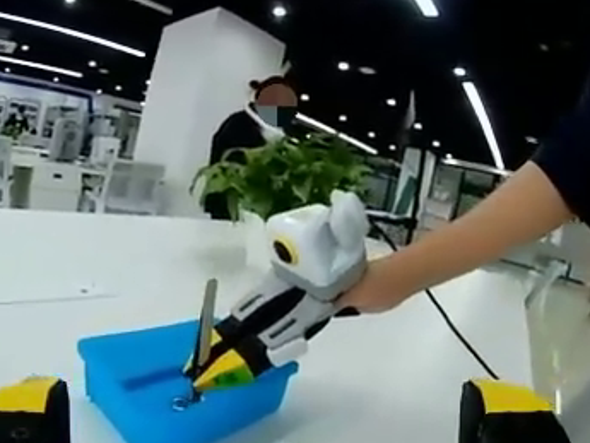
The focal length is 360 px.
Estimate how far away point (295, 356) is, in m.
0.28
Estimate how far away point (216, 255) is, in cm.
89.1
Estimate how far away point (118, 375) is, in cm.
29.5
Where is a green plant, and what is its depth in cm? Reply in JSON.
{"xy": [286, 175], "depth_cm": 72.2}
